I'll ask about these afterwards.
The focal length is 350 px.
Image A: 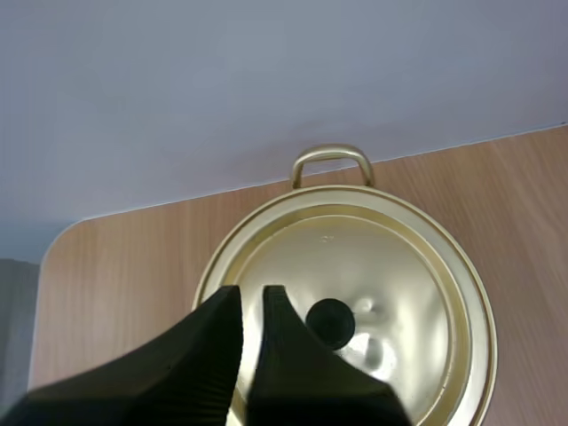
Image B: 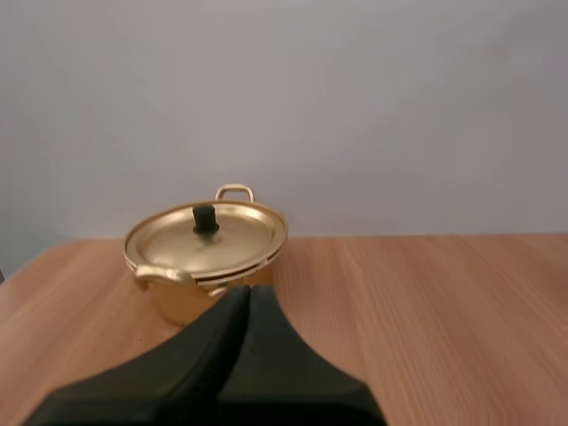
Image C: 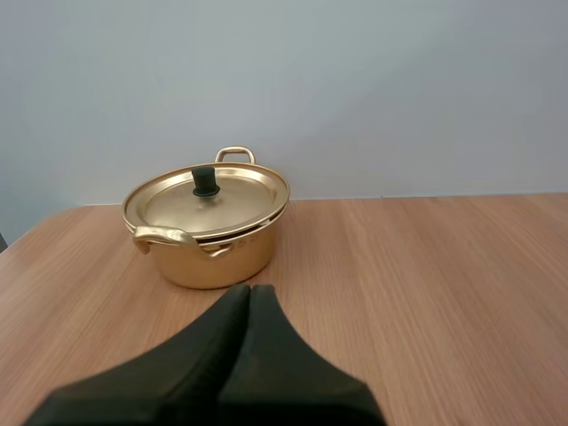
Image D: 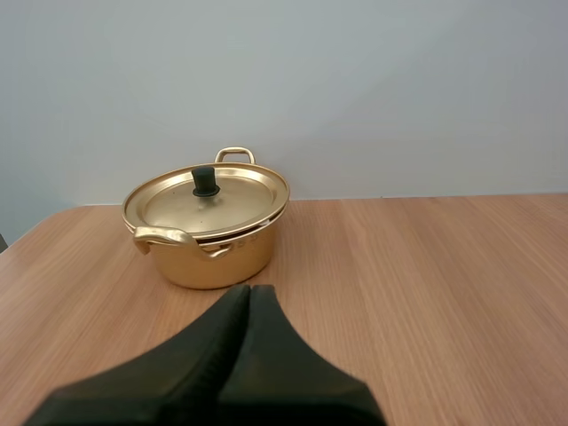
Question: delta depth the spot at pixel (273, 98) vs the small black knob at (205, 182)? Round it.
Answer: Roughly 9cm farther from the camera.

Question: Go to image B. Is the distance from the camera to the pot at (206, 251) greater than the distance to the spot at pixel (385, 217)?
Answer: no

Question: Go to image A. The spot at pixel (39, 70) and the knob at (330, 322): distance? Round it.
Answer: I get 19cm.

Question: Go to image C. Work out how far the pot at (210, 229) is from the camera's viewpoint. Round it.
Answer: Close to 30cm.

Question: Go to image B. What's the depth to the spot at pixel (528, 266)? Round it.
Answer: Roughly 43cm.

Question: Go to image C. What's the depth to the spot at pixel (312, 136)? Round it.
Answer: About 46cm.

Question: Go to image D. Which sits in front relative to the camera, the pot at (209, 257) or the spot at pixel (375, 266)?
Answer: The pot at (209, 257) is the nearer one.

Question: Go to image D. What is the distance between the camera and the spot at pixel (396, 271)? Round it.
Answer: About 35cm.

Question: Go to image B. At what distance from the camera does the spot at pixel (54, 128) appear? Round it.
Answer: Maybe 45cm.

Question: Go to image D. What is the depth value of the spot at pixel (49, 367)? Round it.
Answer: It's about 27cm away.

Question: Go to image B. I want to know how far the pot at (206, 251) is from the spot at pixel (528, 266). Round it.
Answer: It comes to 39cm.

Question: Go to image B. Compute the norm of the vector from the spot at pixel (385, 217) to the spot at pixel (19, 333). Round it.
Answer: About 45cm apart.

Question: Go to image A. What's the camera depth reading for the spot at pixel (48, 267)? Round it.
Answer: Depth: 33cm.

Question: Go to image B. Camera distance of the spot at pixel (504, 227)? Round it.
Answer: That's 50cm.

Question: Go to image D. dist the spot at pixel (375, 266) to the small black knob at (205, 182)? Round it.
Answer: 20cm

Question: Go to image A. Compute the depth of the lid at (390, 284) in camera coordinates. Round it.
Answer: Around 20cm.

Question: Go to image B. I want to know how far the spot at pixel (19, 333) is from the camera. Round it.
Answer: Estimated at 34cm.

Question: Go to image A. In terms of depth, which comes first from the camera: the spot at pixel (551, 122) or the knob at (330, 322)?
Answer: The nearer one is the knob at (330, 322).

